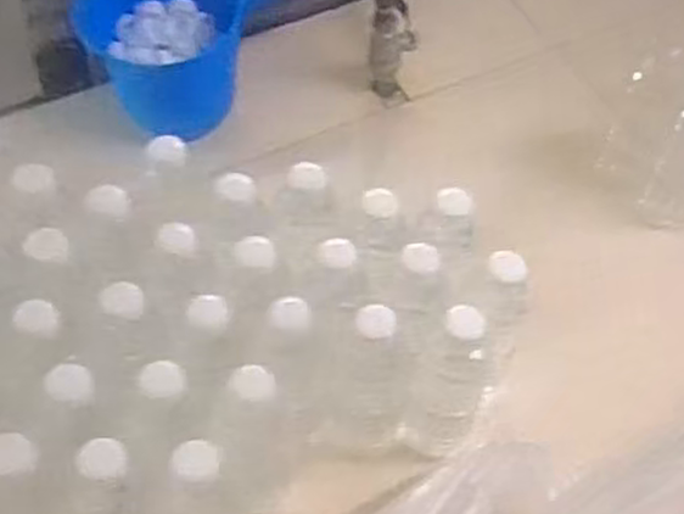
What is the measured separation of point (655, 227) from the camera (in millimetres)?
901

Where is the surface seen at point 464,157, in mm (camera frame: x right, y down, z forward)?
(131, -106, 980)

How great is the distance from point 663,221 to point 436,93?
0.27m

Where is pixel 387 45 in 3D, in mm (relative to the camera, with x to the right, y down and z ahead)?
(46, -211, 928)

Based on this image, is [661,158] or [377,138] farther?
[377,138]

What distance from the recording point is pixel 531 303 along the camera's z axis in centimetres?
96.1

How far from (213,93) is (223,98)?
1.1cm

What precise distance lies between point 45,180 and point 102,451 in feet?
0.71

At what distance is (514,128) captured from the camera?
96.3 cm

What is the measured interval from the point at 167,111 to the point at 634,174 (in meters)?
0.47

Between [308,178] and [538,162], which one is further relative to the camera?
[538,162]

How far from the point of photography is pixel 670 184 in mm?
883

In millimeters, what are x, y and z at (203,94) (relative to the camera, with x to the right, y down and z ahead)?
(-138, -162, 928)

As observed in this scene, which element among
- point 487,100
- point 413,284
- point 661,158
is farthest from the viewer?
point 487,100

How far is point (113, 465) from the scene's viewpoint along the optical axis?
0.57m

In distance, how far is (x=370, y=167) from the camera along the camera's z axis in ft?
3.25

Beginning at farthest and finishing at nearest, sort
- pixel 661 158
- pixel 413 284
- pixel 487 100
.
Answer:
pixel 487 100, pixel 661 158, pixel 413 284

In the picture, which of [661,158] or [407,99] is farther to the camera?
[407,99]

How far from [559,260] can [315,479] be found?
0.38m

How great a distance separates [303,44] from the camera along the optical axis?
3.085ft

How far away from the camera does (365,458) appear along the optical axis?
750mm

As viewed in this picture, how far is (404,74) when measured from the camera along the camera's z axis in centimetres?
97.8

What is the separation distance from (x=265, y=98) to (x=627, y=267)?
1.333 ft
